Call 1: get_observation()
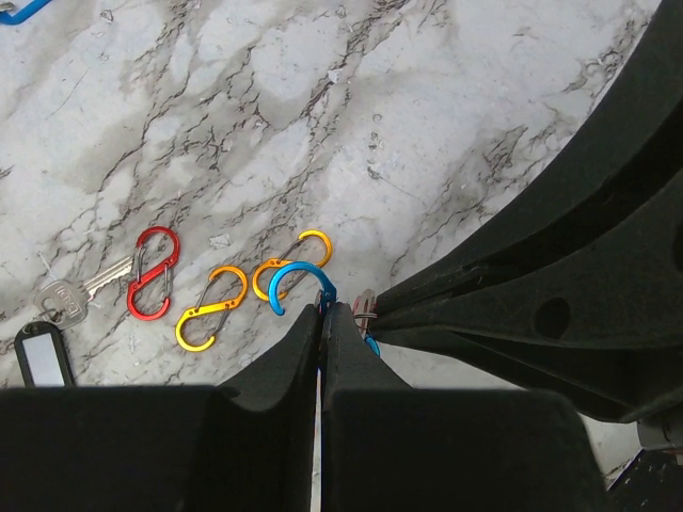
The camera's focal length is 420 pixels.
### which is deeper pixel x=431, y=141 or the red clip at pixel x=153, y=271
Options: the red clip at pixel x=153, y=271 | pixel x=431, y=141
pixel x=431, y=141

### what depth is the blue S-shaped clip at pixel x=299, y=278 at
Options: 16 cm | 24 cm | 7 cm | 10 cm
24 cm

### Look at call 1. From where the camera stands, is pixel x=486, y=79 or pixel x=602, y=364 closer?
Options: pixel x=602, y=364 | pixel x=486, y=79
pixel x=602, y=364

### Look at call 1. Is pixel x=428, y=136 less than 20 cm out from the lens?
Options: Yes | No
No

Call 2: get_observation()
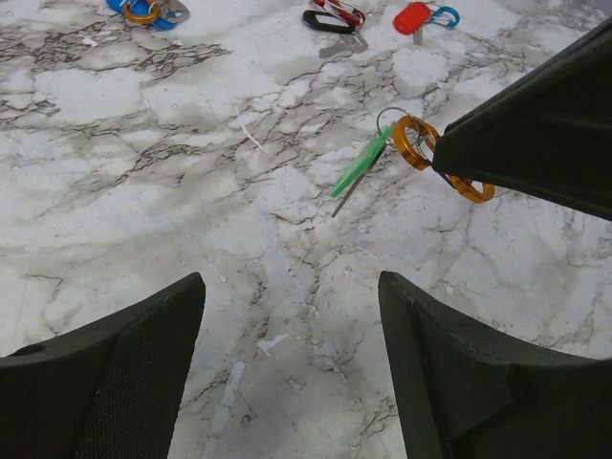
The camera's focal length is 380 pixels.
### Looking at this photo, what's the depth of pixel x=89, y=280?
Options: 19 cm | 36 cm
19 cm

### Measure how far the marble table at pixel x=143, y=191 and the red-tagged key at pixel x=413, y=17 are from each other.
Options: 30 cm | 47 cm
30 cm

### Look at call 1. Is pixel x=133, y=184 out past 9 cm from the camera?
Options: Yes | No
Yes

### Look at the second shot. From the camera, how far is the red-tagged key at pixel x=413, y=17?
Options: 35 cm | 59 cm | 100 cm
35 cm

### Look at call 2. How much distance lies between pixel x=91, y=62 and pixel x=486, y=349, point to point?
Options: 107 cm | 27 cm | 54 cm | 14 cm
27 cm

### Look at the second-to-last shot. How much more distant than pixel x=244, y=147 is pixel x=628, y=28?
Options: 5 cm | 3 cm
5 cm

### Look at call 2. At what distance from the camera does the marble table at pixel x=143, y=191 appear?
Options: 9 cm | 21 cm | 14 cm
21 cm

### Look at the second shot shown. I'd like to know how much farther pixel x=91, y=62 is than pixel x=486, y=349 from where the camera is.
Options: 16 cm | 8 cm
16 cm

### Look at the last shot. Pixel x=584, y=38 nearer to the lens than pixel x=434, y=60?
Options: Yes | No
Yes

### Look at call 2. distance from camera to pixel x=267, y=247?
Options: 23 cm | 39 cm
23 cm

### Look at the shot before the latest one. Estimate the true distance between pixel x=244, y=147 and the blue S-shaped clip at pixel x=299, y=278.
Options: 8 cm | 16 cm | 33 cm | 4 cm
8 cm

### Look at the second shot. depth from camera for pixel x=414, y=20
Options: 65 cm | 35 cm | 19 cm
35 cm

